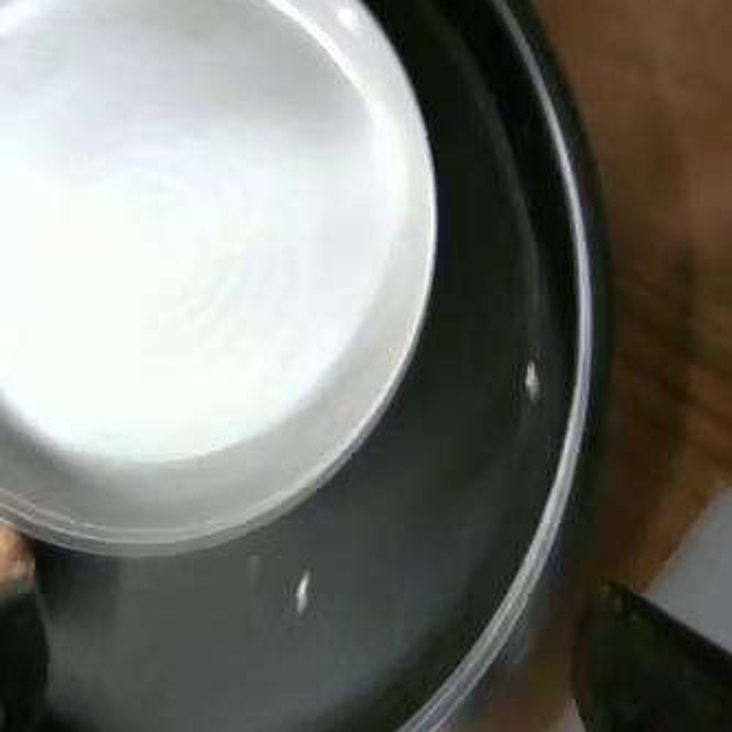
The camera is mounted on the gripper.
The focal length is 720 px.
The white plate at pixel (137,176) lies ahead of the gripper tips, along the gripper axis, by 0.153 meters.
To be in line with the white plate, the fingertips should slide 0.055 meters to the left.
For the fingers to point right at the white plate, the wrist-cam view says move up.
